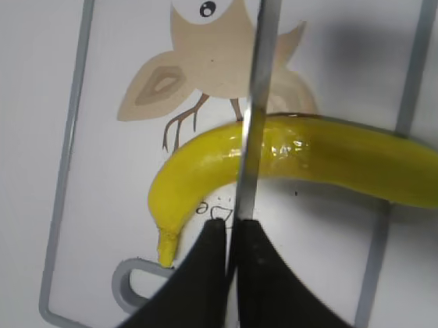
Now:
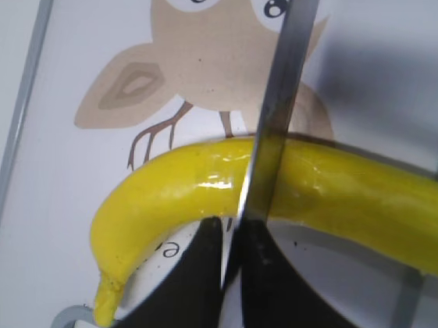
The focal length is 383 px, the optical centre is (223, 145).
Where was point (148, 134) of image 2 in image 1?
[176, 121]
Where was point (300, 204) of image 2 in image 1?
[296, 158]
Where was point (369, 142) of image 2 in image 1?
[344, 111]
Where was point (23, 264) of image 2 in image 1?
[87, 231]
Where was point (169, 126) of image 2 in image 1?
[192, 114]
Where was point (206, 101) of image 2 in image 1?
[219, 92]
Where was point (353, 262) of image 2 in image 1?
[340, 201]
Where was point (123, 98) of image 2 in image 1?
[154, 95]
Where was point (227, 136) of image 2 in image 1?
[238, 118]
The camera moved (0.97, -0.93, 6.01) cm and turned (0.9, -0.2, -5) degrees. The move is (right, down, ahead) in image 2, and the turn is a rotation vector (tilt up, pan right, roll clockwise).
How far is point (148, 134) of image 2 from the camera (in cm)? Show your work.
Match in image 1: (176, 121)
Lens distortion: small
Without the rotation = (176, 121) rotated by (-0.9, 0.2, 5) degrees = (179, 123)
Shift in x = 179 - 148 = 31 px
Pixels from centre = 179 - 223 = -44 px
Depth = (focal length * move right - pixels from centre * move ahead) / shift = (383 * 0.97 - (-44) * 6.01) / 31 = (371.51 - (-264.44)) / 31 = 635.95 / 31 = 20.5 cm
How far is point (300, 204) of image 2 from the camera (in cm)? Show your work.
Match in image 1: (296, 158)
Lens distortion: small
Without the rotation = (296, 158) rotated by (-0.9, 0.2, 5) degrees = (296, 170)
Shift in y = 170 - 204 = -34 px
Pixels from centre = 170 - 145 = 25 px
Depth = (focal length * move down - pixels from centre * move ahead) / shift = (383 * (-0.93) - 25 * 6.01) / (-34) = (-356.19 - 150.25) / (-34) = -506.44 / (-34) = 14.9 cm
